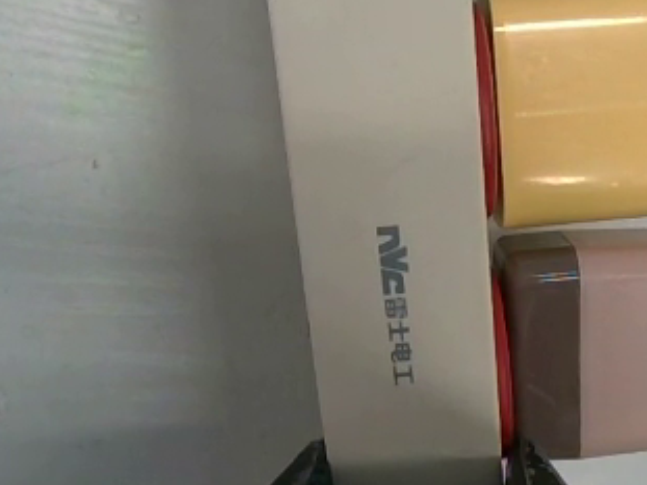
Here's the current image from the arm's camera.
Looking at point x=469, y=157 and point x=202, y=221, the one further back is point x=202, y=221.
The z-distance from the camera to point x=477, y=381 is 12.5 centimetres.
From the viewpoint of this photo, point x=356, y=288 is 12.3 centimetres away.
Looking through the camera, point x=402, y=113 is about 11.7 centimetres away.
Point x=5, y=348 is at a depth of 14.9 centimetres.
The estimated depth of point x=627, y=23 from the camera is 12.8 centimetres.
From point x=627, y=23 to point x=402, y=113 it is 4.2 centimetres.
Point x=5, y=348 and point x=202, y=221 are 4.0 centimetres apart.
